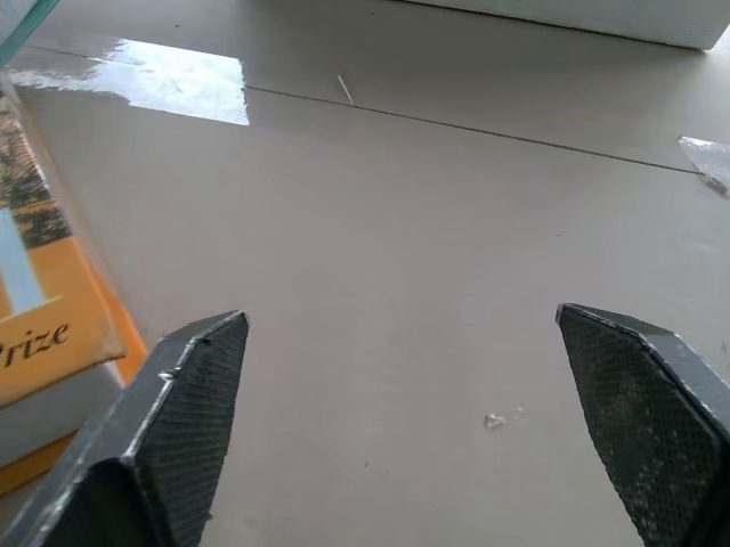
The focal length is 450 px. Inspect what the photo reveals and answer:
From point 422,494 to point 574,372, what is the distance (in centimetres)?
4.9

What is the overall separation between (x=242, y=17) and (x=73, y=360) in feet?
0.84

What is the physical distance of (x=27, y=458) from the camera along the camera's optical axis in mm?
110

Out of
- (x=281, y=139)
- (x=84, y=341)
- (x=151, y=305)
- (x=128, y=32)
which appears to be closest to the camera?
(x=84, y=341)

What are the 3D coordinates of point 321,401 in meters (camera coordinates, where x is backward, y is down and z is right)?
(-0.125, 0.036, -0.011)

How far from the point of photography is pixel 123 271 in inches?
5.76

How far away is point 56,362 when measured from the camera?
99mm

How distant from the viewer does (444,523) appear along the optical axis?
10.8 centimetres

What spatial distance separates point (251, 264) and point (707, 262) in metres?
0.18

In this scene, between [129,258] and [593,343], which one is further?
[129,258]

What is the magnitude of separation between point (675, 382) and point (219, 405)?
2.94 inches

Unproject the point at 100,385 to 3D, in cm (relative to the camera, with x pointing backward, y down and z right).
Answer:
(-10.7, 2.7, -6.2)

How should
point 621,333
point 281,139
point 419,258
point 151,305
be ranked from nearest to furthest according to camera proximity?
1. point 621,333
2. point 151,305
3. point 419,258
4. point 281,139

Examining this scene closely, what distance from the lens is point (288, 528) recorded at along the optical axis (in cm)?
10.3

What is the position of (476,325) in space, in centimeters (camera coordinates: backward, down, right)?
(-14.7, 1.7, 3.8)

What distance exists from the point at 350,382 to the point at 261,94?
0.16 meters

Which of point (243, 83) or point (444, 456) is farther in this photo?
point (243, 83)

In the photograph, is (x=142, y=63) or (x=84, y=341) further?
(x=142, y=63)

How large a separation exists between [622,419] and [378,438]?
0.06 meters

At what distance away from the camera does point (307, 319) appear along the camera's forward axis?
14.2 centimetres

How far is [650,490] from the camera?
6.9cm

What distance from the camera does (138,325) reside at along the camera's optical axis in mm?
132

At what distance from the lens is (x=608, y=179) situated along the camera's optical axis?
0.687 ft
